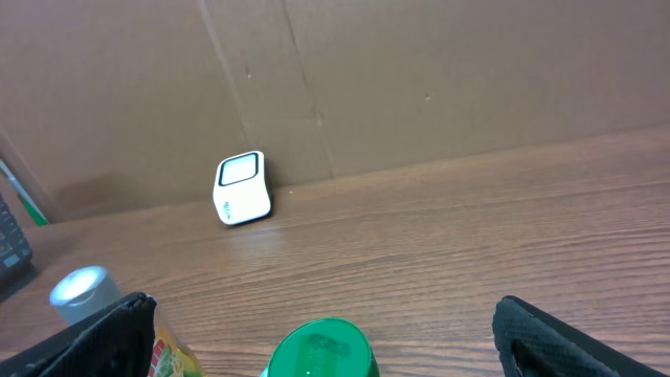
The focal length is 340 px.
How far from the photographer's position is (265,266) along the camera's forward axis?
0.45 meters

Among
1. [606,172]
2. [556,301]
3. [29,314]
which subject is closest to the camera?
[556,301]

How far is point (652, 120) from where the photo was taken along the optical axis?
0.52 metres

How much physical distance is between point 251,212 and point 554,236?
0.42m

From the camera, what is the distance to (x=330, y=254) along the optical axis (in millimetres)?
439

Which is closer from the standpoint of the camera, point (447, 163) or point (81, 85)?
point (447, 163)

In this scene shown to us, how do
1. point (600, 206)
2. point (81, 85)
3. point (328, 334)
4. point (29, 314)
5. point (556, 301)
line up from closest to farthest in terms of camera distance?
point (328, 334), point (556, 301), point (600, 206), point (29, 314), point (81, 85)

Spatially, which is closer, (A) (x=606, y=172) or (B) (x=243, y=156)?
(A) (x=606, y=172)

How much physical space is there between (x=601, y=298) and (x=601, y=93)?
1.241ft

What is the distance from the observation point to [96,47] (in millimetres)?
638

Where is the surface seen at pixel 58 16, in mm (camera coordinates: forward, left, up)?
(625, 509, 318)

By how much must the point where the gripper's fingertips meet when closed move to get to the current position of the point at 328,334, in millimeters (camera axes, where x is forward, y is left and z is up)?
(125, 2, -61)

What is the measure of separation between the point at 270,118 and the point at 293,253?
0.932 feet

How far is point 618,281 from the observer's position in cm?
29.3

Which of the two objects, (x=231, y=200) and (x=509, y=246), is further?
(x=231, y=200)

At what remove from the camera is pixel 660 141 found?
47.3cm

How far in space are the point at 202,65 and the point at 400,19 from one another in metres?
0.35

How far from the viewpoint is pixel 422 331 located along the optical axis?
29.9 cm

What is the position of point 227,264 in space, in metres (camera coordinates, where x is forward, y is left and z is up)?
(0.482, 0.149, -0.110)

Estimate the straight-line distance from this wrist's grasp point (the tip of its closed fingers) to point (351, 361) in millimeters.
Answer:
123

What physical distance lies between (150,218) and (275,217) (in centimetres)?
33.4

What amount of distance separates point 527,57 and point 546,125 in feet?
0.38

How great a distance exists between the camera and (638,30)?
469mm

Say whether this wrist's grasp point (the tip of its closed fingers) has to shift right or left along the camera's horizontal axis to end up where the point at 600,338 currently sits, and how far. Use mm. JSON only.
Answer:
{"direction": "right", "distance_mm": 202}

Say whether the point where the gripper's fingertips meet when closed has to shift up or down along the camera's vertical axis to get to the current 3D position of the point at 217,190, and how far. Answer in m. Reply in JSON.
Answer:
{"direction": "up", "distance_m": 0.030}

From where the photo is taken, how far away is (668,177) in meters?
0.40

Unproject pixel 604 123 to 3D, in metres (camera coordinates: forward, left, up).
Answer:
(0.529, -0.429, 0.101)
